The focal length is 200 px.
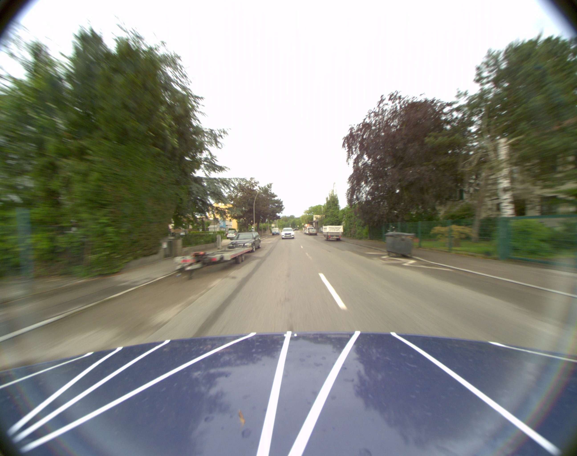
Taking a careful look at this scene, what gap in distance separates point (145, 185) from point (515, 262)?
14573 millimetres

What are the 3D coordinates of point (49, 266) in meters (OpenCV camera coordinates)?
(-8.71, 1.30, 7.35)

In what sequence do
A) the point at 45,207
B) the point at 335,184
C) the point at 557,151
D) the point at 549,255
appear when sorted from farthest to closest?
the point at 335,184 → the point at 557,151 → the point at 549,255 → the point at 45,207

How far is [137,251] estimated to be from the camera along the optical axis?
8355 millimetres

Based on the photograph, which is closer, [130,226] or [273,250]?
[130,226]

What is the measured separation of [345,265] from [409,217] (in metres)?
14.7

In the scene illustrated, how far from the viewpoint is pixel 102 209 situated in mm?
7707

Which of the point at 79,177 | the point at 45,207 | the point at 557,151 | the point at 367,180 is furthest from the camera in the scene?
the point at 367,180

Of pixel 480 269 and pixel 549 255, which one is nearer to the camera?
pixel 480 269

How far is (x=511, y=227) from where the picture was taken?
8.00 metres

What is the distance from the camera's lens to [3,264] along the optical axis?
23.8 ft

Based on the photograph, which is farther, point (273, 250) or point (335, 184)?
point (335, 184)

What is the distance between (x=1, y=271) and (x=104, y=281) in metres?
4.32

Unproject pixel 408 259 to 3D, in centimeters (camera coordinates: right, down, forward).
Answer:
(612, 153, 1044)

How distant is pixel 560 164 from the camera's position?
37.8ft

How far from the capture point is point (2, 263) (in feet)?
23.9

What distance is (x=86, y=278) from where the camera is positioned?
6988 millimetres

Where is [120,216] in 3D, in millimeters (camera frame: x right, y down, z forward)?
(-6038, -492, 7229)

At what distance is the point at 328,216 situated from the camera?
41.9 metres

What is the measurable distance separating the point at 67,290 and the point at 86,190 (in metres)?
3.09

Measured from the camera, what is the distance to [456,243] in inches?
460

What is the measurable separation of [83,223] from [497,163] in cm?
1714

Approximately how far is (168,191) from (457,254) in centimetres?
1451
